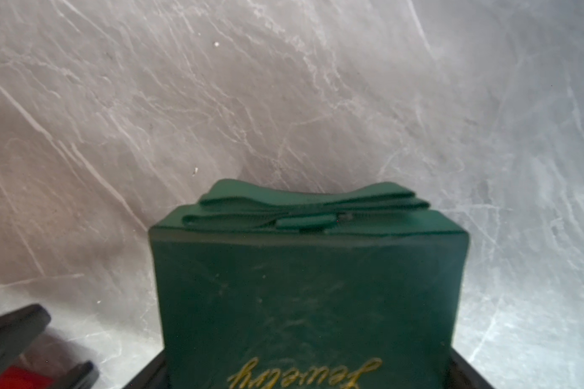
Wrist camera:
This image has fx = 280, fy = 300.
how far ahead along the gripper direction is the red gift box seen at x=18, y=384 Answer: Approx. 0.022 metres.
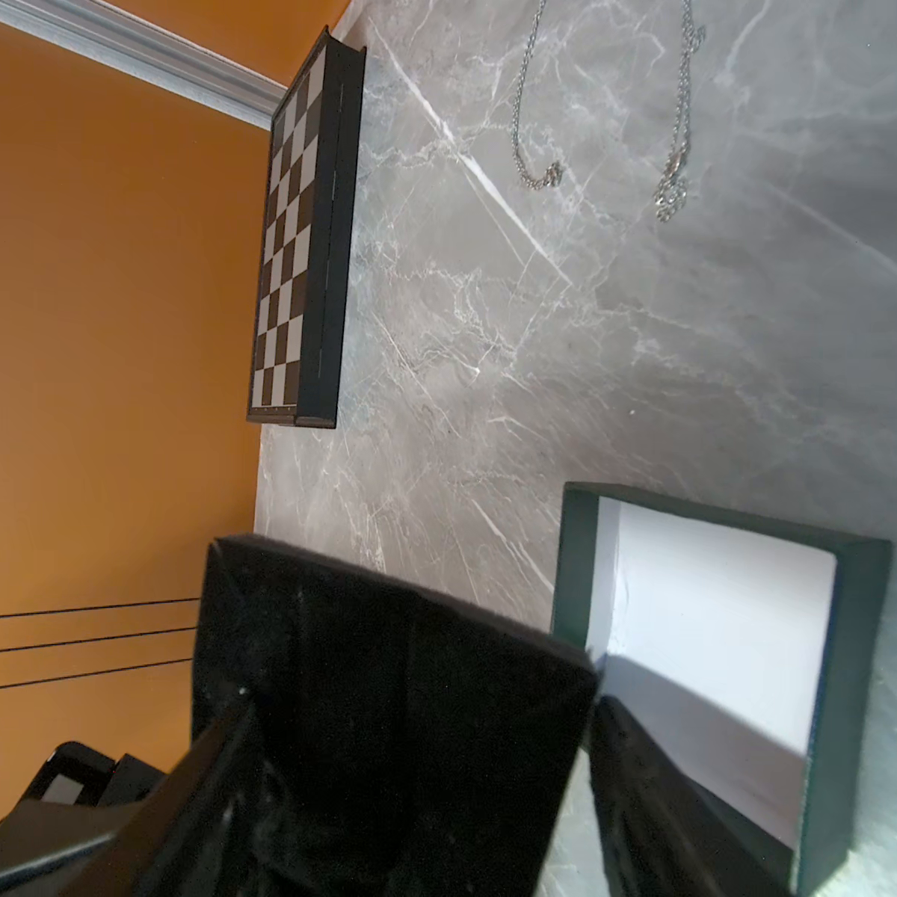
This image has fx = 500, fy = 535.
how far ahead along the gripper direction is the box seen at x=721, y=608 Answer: Approx. 0.061 metres.
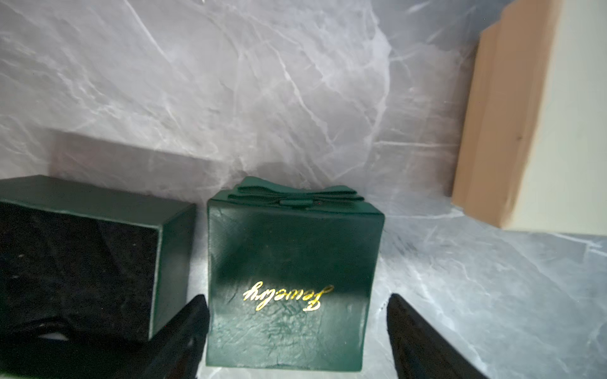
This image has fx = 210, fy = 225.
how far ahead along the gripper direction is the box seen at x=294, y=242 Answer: Approx. 0.016 metres.
